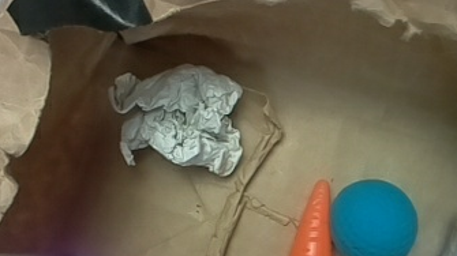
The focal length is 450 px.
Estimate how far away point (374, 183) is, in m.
0.209
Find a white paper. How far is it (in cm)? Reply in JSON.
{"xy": [186, 104], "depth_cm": 20.5}
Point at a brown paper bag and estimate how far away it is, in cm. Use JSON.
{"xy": [392, 70], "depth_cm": 21.9}
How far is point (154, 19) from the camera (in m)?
0.137
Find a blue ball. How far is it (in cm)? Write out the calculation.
Pixel: (373, 213)
Edge pixels: (332, 224), (416, 224)
Apparent span = 416 - 332 = 84 px
Real span ~ 3.8 cm
Distance = focal length * real span / apparent span = 450 * 3.8 / 84 = 20.4 cm
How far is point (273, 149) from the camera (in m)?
0.235
